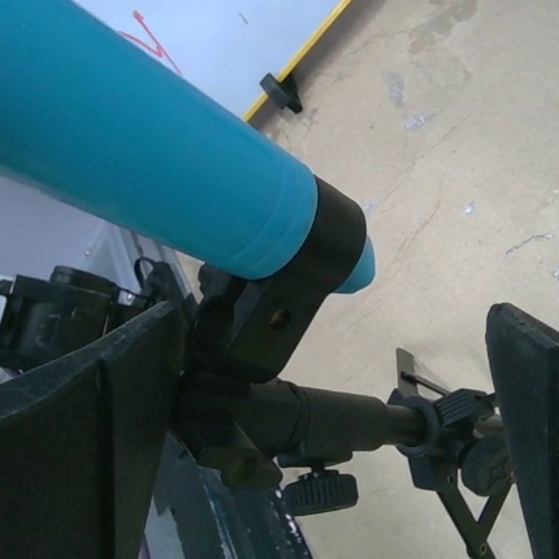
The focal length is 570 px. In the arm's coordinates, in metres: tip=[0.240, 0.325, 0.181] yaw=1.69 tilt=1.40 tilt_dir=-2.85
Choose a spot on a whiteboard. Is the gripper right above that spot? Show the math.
Whiteboard: at (222, 0)
Where the gripper would land: (336, 313)
Gap right in the image ≈ -0.202 m
Gap up in the image ≈ 0.332 m
Image right, in the arm's axes = (cos(yaw), sin(yaw)) = (cos(1.69), sin(1.69)) = (-0.119, 0.993)
Image up, in the arm's axes = (-sin(yaw), cos(yaw)) = (-0.993, -0.119)
Move = gap right × image right + gap up × image up = -0.202 × (-0.119, 0.993) + 0.332 × (-0.993, -0.119) = (-0.306, -0.240) m
New position = tip + move = (0.240, 0.325) + (-0.306, -0.240) = (-0.066, 0.085) m
Distance to move = √((-0.306)² + (-0.240)²) = 0.389 m
Lined up (within 0.02 m)? 0.389 ≥ 0.02, so no
